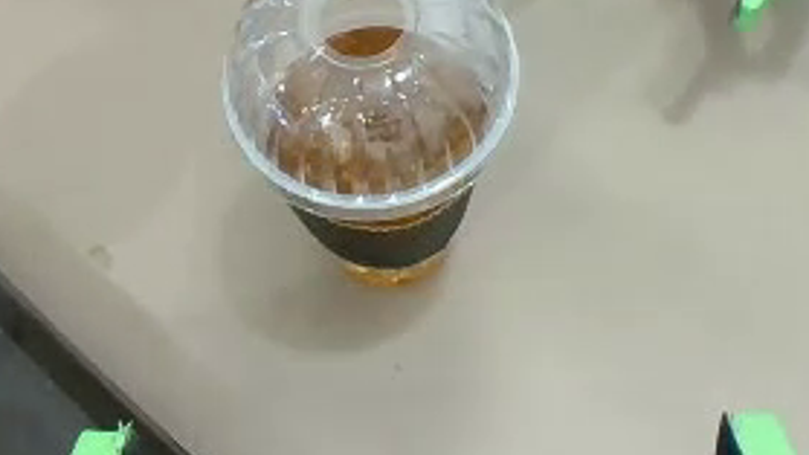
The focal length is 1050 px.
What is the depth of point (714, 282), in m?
0.443
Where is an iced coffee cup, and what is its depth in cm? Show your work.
Pixel: (369, 65)
Endpoints: (236, 37), (487, 158)
Apparent size = √((487 − 236)² + (158 − 37)²) = 279 px
Actual size ≈ 8.4 cm
Distance = focal length × actual size ÷ apparent size = 1050 × 8.4 ÷ 279 = 31.6 cm
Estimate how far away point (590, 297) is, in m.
0.442
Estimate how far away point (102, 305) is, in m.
0.448
